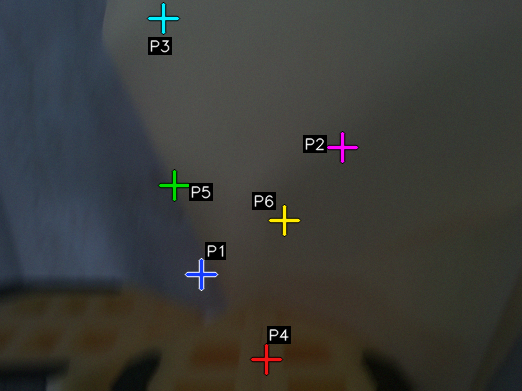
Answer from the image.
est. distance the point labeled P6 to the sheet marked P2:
0.024m
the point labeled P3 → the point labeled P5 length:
0.054m
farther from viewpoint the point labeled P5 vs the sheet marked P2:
The point labeled P5
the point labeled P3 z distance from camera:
0.098m
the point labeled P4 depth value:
0.062m
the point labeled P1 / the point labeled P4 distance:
0.059m
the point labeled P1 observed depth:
0.116m
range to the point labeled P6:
0.080m
